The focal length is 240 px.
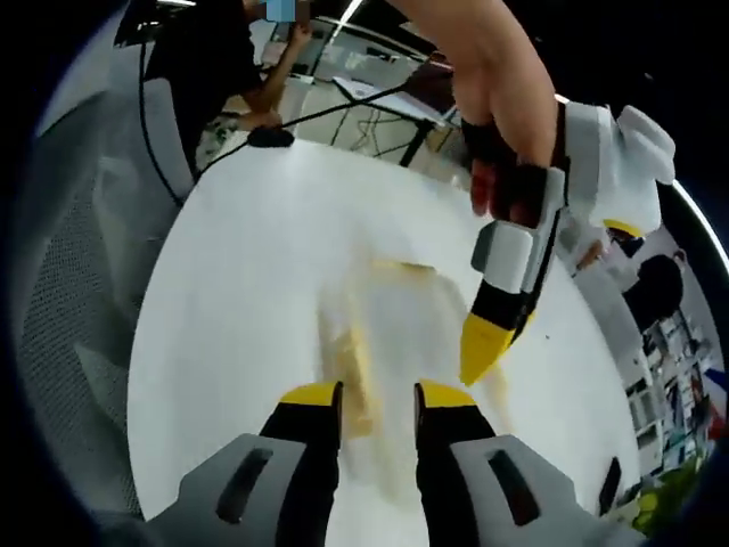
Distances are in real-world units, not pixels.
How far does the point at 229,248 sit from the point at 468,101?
249 millimetres

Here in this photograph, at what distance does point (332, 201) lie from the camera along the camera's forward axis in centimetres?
34.8

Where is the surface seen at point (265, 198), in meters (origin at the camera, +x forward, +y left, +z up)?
(0.291, 0.148, 0.107)

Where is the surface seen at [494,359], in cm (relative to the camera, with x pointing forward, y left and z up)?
(12.0, -6.8, -4.6)

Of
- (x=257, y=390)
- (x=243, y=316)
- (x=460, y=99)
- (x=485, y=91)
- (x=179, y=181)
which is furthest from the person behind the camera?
(x=179, y=181)

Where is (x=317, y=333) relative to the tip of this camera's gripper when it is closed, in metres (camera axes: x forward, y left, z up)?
(0.079, 0.062, 0.006)

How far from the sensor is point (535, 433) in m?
0.22

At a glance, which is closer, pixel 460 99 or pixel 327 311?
pixel 460 99

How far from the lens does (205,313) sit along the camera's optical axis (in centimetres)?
16.8

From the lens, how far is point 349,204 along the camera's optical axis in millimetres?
360

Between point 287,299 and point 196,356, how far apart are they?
10.1 centimetres

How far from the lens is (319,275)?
0.817 ft

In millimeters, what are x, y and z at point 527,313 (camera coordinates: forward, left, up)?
(158, -118, -28)

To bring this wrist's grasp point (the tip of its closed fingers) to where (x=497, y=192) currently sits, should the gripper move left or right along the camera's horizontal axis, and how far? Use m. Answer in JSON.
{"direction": "right", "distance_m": 0.073}

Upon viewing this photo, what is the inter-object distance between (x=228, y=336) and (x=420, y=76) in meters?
0.91

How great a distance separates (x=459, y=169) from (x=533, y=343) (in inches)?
190.19

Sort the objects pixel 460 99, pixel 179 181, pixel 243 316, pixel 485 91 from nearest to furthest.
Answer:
pixel 485 91, pixel 460 99, pixel 243 316, pixel 179 181

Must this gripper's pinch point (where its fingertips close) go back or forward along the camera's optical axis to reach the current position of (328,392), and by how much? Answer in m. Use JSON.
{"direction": "back", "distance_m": 0.032}

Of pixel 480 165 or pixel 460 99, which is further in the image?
pixel 480 165

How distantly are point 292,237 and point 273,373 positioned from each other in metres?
0.16

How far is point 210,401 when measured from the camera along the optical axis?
12.8 cm

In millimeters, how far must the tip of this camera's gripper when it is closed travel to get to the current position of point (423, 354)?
119

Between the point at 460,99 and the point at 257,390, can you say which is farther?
the point at 257,390

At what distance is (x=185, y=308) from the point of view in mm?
160

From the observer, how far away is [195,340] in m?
0.15

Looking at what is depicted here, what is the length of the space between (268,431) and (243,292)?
0.17 meters

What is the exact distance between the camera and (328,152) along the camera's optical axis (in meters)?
0.47
